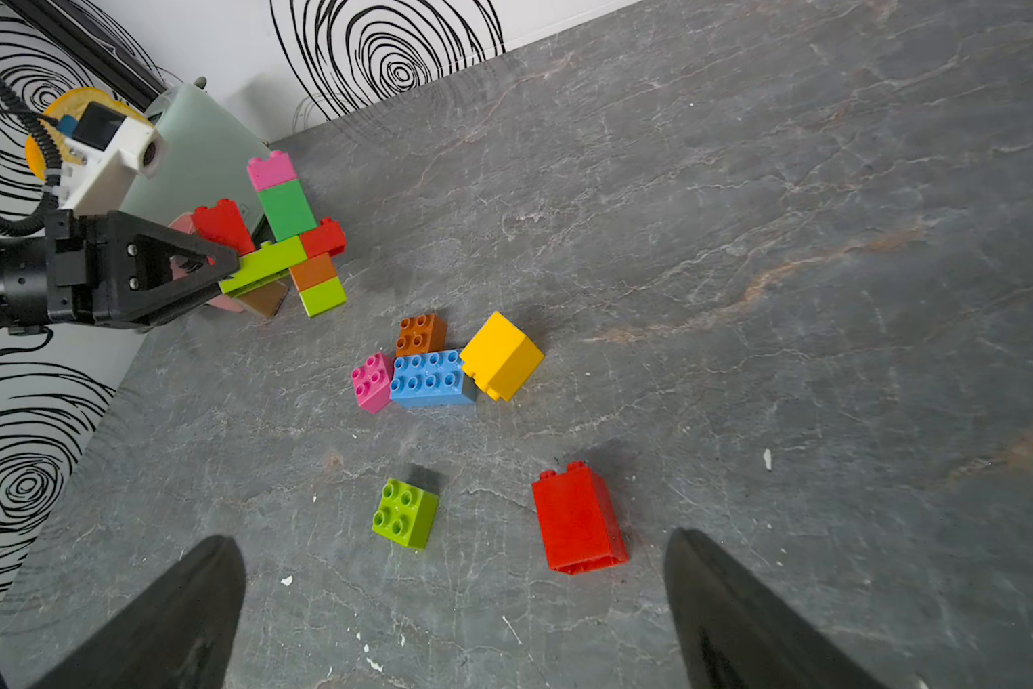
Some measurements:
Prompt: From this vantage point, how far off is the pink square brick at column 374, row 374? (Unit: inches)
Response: 13.9 inches.

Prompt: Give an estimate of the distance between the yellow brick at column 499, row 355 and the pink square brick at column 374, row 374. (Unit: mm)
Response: 114 millimeters.

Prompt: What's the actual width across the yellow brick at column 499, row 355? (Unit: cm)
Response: 4.3 centimeters.

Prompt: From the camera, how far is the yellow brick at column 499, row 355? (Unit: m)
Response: 0.289 meters.

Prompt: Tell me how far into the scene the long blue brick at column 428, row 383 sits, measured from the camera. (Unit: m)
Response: 0.321 meters.

